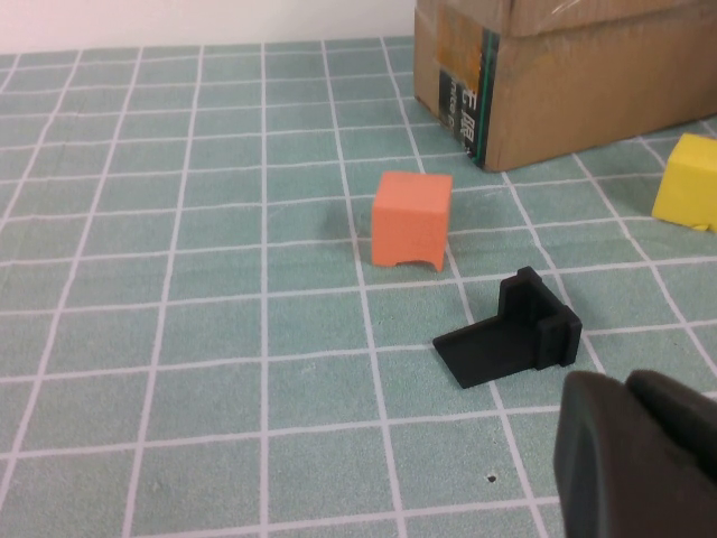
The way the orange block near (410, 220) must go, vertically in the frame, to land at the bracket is down.
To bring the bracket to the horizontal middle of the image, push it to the left.
